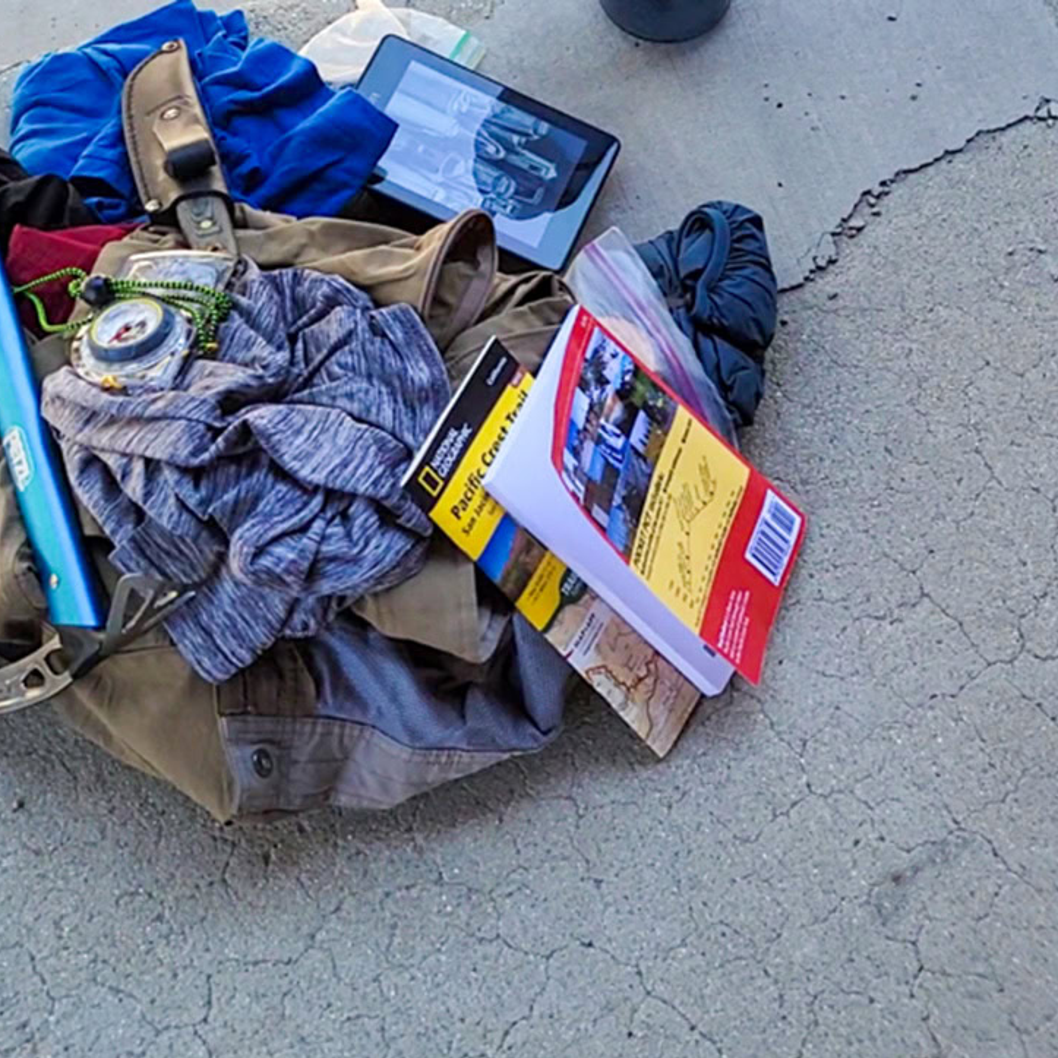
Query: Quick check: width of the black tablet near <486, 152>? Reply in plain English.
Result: Around 0.10 m across.
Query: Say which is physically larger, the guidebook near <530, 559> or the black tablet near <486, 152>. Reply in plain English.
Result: bigger is the guidebook
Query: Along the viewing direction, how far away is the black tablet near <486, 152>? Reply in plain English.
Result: Estimated at 1.61 m.
